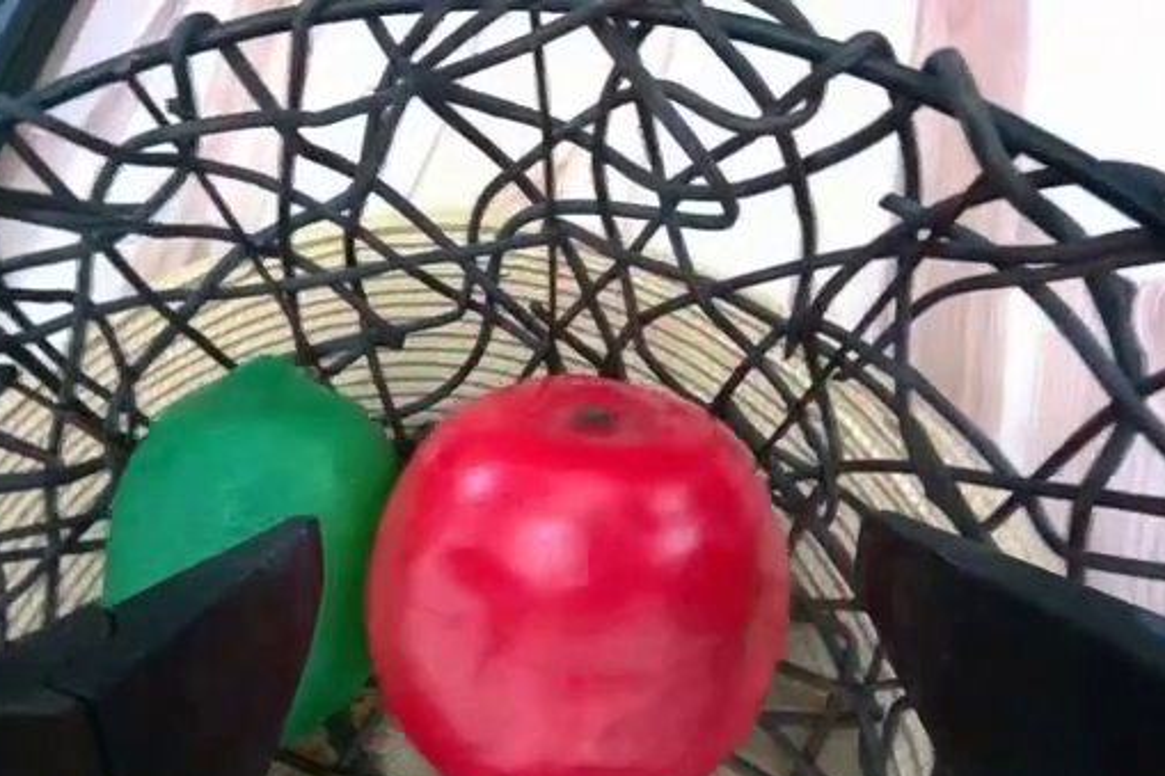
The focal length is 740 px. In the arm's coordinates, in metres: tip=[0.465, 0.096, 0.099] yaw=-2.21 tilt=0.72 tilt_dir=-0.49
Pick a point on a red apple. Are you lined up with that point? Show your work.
Red apple: pixel (580, 600)
Going straight down, the gripper lands at: (593, 558)
Offset right in the picture ≈ -0.002 m
Offset up in the picture ≈ -0.007 m
Picture right, in the arm's axes = (cos(yaw), sin(yaw)) = (cos(-2.21), sin(-2.21)) = (-0.597, -0.803)
Picture up, in the arm's axes = (-sin(yaw), cos(yaw)) = (0.803, -0.597)
Move = offset right × picture right + offset up × picture up = -0.002 × (-0.597, -0.803) + (-0.007) × (0.803, -0.597) = (-0.004, 0.006) m
New position = tip + move = (0.465, 0.096) + (-0.004, 0.006) = (0.461, 0.102) m
Length of the move = √((-0.004)² + 0.006²) = 0.007 m
Lined up (within 0.02 m)? 0.007 < 0.02, so yes
